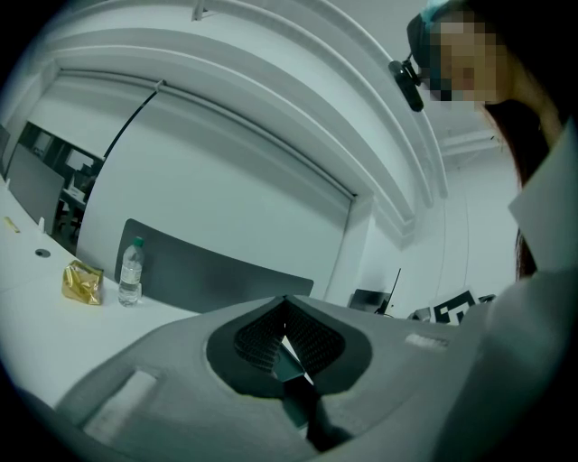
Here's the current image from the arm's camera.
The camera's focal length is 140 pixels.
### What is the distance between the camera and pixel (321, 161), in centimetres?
96.3 centimetres from the camera.

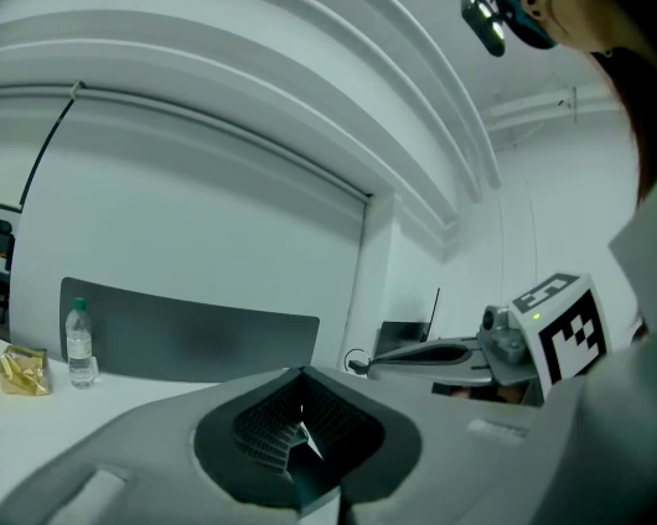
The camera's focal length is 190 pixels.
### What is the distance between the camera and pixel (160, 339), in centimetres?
35.5 centimetres from the camera.

